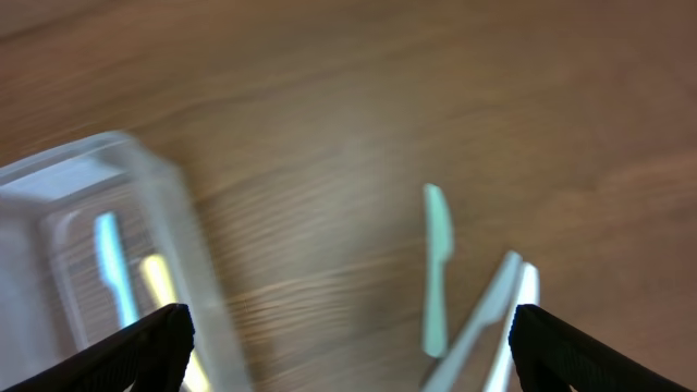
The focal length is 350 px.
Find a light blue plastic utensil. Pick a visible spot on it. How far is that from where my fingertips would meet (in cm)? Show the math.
Where the fingertips would meet: at (344, 324), depth ≈ 9.5 cm
Light blue plastic utensil: at (439, 224), depth ≈ 37.4 cm
Forward = object depth − fingertip depth = 37.4 − 9.5 = 27.9 cm
Right of the fingertips ≈ 10.0 cm
Down from the fingertips ≈ -0.3 cm
Total distance = √(forward² + right² + down²) = √(27.9² + 10.0² + (-0.3)²) = 29.6 cm
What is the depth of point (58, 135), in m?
0.407
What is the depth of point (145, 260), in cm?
38.5
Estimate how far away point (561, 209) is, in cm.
36.9
